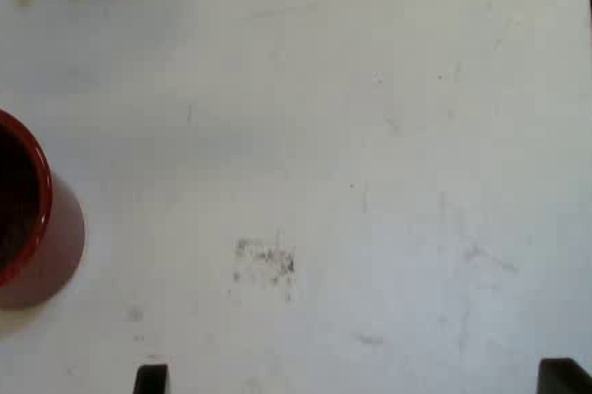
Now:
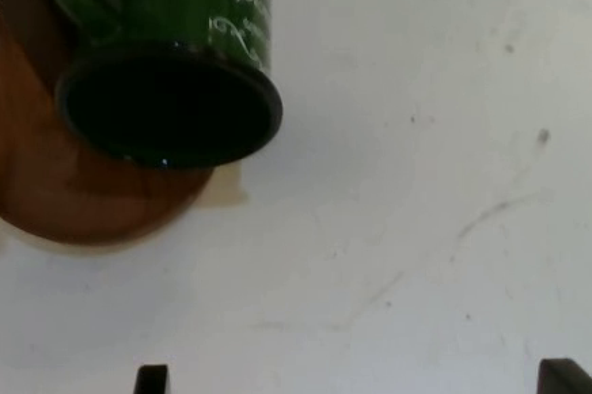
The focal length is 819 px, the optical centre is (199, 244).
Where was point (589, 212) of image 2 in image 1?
out of view
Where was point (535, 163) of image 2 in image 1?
out of view
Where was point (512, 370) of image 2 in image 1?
[459, 6]
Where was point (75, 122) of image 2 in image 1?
out of view
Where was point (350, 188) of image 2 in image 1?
out of view
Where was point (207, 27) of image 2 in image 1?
out of view
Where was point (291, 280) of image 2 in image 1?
out of view
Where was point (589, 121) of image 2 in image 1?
out of view
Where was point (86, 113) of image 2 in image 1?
out of view
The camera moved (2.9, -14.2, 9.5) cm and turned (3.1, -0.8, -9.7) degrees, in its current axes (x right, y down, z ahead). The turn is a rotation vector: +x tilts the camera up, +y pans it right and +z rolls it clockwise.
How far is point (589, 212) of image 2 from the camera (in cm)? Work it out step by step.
Same point in image 1: out of view, so can't triangulate
Estimated depth ≈ 40.0 cm
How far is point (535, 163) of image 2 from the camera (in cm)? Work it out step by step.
Same point in image 1: out of view, so can't triangulate
Estimated depth ≈ 41.0 cm
